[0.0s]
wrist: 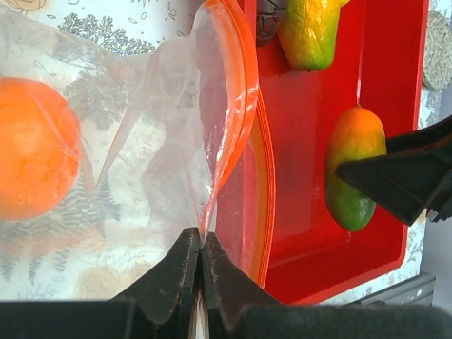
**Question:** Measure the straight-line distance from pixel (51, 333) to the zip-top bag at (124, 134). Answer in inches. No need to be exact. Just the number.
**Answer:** 12

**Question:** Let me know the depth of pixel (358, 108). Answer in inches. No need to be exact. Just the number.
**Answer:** 15

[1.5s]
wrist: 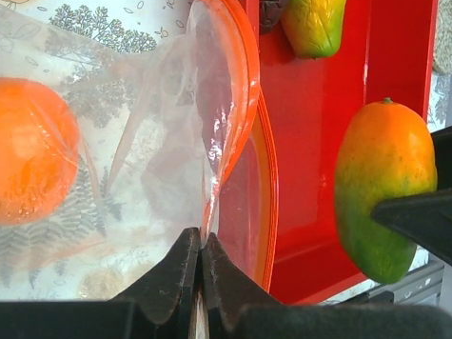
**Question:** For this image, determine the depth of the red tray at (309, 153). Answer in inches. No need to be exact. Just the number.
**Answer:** 18

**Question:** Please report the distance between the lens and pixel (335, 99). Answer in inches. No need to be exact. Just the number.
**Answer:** 19

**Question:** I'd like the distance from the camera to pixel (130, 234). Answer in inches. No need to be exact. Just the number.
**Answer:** 13

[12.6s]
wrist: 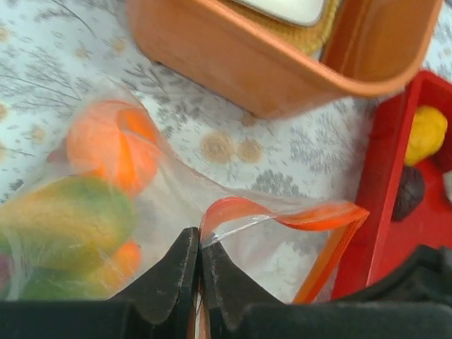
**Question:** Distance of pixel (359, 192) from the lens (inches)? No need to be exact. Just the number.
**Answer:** 19

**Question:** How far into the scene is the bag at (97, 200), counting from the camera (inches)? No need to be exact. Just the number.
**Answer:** 12

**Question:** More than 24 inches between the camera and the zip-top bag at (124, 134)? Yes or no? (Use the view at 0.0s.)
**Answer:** No.

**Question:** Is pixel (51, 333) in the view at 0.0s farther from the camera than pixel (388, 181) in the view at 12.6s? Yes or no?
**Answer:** No.

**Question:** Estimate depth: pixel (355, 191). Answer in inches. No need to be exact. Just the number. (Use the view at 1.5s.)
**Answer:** 9

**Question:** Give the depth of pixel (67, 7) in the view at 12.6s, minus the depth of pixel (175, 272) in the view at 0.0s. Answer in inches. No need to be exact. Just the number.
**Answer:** 12

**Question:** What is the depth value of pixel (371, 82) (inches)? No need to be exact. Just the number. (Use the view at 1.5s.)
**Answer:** 20

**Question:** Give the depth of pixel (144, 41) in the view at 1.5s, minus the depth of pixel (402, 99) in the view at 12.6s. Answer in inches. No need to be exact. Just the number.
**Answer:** -6

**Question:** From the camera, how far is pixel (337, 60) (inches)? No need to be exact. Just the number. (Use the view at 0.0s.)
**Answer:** 19

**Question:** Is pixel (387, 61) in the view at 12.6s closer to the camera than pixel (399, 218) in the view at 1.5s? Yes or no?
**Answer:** No.

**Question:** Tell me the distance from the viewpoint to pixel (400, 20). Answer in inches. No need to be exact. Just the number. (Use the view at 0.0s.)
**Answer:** 19

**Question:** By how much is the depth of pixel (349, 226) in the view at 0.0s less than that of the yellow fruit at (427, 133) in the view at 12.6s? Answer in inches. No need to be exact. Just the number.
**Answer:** 4

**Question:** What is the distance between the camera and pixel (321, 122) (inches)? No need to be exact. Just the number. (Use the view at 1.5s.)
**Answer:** 18

